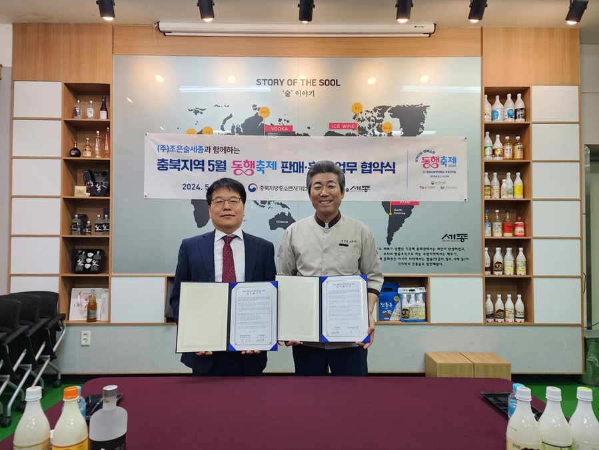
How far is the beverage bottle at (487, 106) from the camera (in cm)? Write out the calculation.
Opposite edges: (486, 94), (486, 122)
True size ≈ 26.3 cm
Size in the image = 122 - 94 = 28 px
Focal length ≈ 400 px
Distance = focal length * true size / size in the image = 400 * 26.3 / 28 = 375.7 cm
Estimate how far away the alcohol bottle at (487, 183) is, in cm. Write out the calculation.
Opposite edges: (486, 172), (487, 198)
True size ≈ 25.0 cm
Size in the image = sqrt((487 - 486)^2 + (198 - 172)^2) = 26 px
Distance = focal length * true size / size in the image = 400 * 25.0 / 26 = 384.6 cm
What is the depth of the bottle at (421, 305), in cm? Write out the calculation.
Opposite edges: (420, 292), (421, 321)
True size ≈ 27.4 cm
Size in the image = sqrt((421 - 420)^2 + (321 - 292)^2) = 29 px
Distance = focal length * true size / size in the image = 400 * 27.4 / 29 = 377.9 cm
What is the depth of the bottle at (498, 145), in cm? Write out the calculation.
Opposite edges: (498, 134), (497, 160)
True size ≈ 24.6 cm
Size in the image = sqrt((498 - 497)^2 + (160 - 134)^2) = 26 px
Distance = focal length * true size / size in the image = 400 * 24.6 / 26 = 378.5 cm
